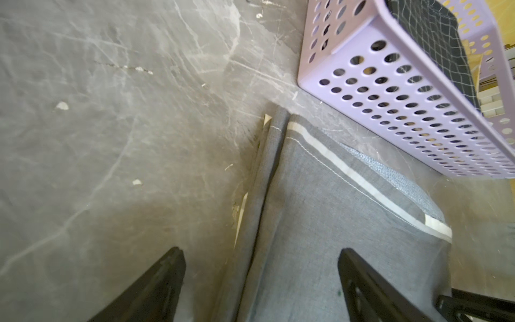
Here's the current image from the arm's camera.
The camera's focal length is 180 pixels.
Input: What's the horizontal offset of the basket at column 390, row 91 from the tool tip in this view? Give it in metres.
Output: 0.109 m to the right
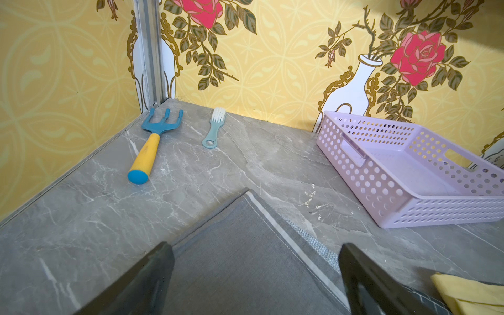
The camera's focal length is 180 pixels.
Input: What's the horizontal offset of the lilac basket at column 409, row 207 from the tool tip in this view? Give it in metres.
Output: 0.219 m to the right
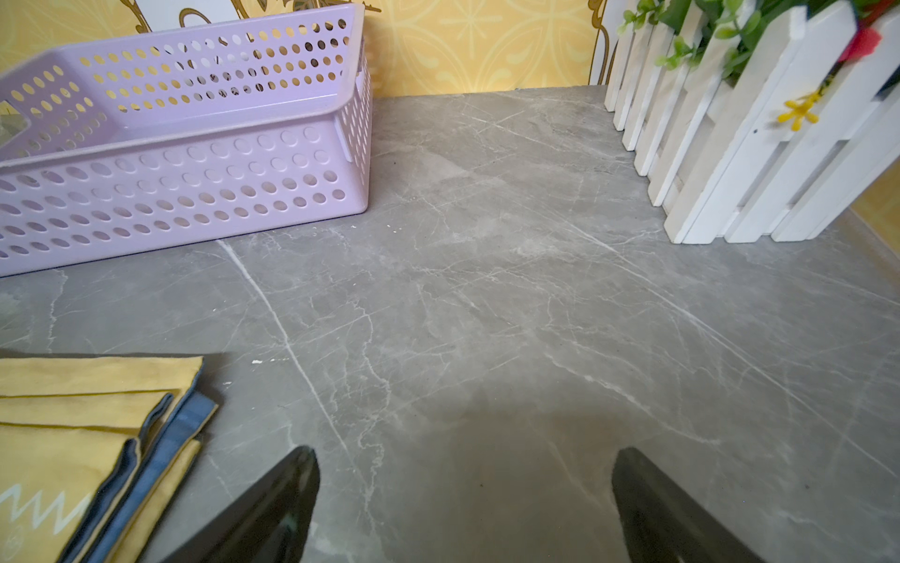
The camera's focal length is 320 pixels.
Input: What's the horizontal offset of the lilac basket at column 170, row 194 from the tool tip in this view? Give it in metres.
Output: 0.206 m to the left
